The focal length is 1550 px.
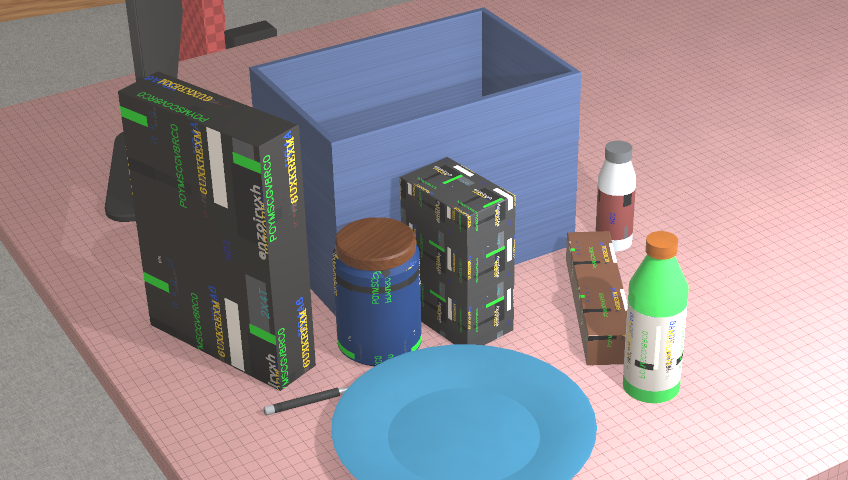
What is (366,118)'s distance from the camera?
5.877 ft

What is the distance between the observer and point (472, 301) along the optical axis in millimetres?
1576

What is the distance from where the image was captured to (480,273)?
5.139 feet

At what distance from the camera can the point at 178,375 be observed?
5.204 ft

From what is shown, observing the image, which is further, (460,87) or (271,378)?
(460,87)

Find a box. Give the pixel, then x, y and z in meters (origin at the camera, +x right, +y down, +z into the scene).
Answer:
(597,296), at (0.182, 0.059, 1.624)

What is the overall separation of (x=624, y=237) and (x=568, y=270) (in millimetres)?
82

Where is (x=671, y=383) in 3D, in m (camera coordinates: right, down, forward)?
(0.244, 0.141, 1.526)

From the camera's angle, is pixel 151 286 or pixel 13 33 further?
pixel 13 33

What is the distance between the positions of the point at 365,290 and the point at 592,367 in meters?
0.249

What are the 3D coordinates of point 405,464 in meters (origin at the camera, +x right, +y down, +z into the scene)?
(-0.017, 0.211, 1.457)

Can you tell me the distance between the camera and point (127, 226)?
183.3 centimetres

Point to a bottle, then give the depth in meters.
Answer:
(617,194), 1.727 meters

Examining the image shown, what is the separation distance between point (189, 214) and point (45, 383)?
1.598 metres

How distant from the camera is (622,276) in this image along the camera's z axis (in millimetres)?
1724

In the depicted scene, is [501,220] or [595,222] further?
[595,222]

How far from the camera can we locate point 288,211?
1.475 m

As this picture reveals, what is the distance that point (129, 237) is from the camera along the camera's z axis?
5.945 ft

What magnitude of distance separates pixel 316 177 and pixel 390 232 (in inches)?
4.14
